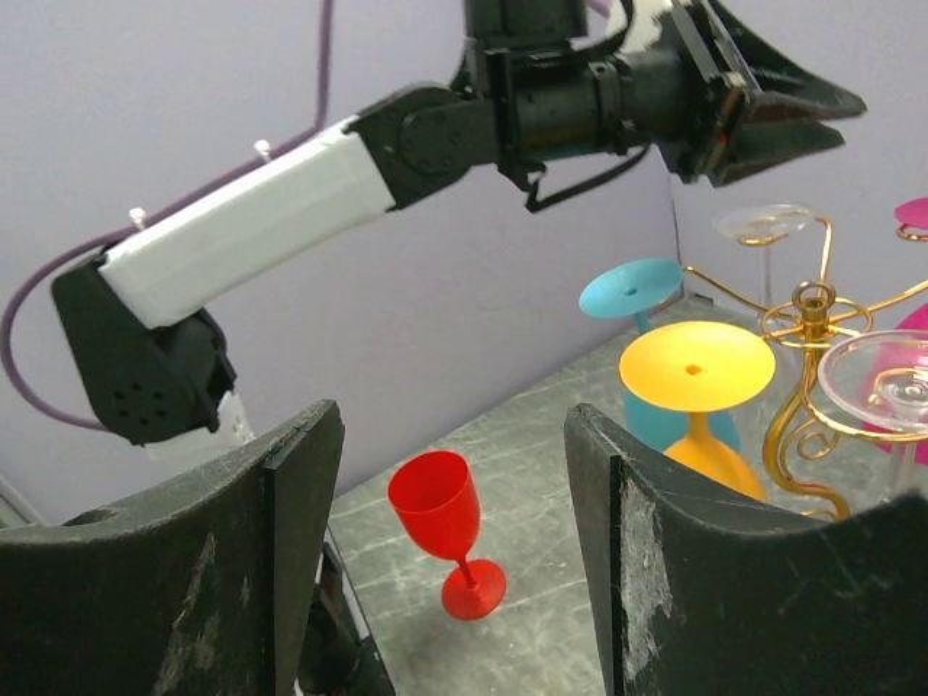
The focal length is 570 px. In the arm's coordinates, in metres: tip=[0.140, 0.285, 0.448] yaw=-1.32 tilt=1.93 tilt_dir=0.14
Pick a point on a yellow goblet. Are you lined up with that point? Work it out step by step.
Yellow goblet: pixel (698, 369)
Spot straight below the gripper: below the picture
Error right in the picture ≈ 0.094 m
Error up in the picture ≈ 0.132 m
Picture right, in the arm's axes = (cos(yaw), sin(yaw)) = (cos(-1.32), sin(-1.32)) = (0.248, -0.969)
Picture up, in the arm's axes = (-sin(yaw), cos(yaw)) = (0.969, 0.248)
Move = error right * picture right + error up * picture up = 0.094 * (0.248, -0.969) + 0.132 * (0.969, 0.248) = (0.151, -0.058) m
New position = tip + move = (0.140, 0.285) + (0.151, -0.058) = (0.291, 0.227) m
Length of the move = sqrt(0.151^2 + (-0.058)^2) = 0.162 m
Lined up (within 0.02 m)? 0.162 >= 0.02, so no
